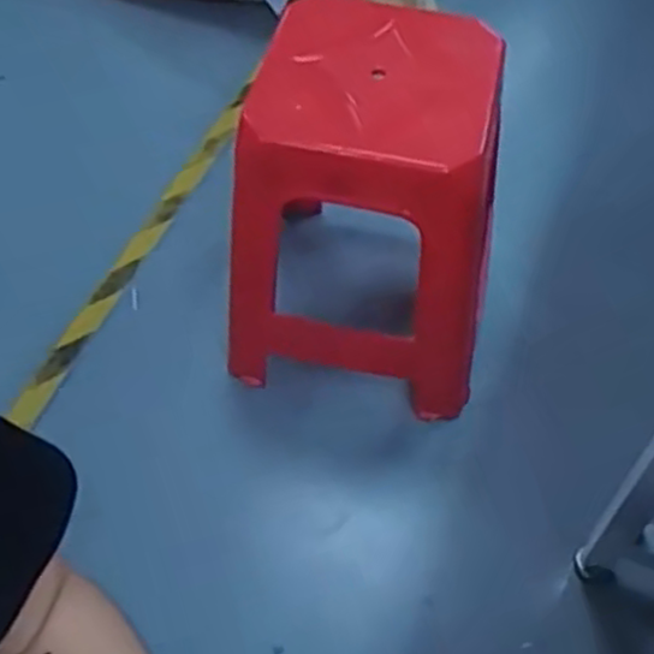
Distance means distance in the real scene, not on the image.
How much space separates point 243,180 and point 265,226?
0.252 feet

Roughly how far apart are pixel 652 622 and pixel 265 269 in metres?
0.697

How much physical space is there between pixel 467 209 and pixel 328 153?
179mm

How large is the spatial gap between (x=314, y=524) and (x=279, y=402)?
0.195 meters

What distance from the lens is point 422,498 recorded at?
4.248 ft

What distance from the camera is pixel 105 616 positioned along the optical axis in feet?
1.345

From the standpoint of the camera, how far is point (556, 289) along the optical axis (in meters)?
1.841

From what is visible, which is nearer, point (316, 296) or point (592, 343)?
point (316, 296)

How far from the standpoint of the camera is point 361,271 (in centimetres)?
146.0

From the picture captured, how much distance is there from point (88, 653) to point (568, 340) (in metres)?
1.579

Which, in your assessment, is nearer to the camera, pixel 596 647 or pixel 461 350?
pixel 596 647

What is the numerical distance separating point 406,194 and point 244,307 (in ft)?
1.172

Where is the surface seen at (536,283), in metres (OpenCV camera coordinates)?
(0.453, -0.095, 1.864)

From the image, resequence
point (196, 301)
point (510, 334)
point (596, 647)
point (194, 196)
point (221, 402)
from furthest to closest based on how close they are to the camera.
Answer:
1. point (510, 334)
2. point (194, 196)
3. point (196, 301)
4. point (221, 402)
5. point (596, 647)

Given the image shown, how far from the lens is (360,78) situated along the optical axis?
1.106m

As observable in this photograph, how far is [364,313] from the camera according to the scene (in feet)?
4.663

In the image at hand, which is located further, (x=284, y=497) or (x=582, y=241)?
(x=582, y=241)

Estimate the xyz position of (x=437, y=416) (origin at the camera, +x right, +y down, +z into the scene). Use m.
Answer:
(0.170, 0.138, 1.335)

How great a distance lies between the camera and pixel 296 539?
4.065 ft

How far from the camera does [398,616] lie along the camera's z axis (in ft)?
3.854

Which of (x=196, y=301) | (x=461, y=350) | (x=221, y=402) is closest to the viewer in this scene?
(x=461, y=350)

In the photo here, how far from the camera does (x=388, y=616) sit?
1174mm

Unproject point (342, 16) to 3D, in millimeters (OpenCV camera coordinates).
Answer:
(20, -404, 1139)
